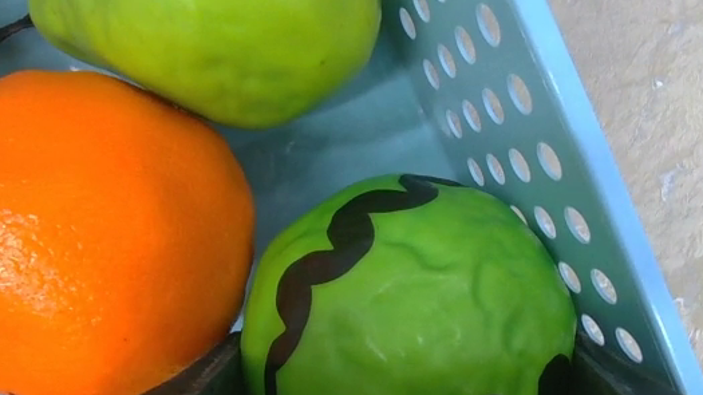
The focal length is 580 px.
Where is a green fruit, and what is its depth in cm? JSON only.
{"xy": [409, 332], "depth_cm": 10.5}
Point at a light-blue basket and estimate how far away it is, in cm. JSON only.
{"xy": [463, 109], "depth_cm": 14.9}
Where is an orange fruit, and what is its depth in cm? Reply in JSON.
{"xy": [62, 216], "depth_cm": 10.4}
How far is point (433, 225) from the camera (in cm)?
11.7
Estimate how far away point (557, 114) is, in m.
0.105
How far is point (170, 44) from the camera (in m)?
0.108
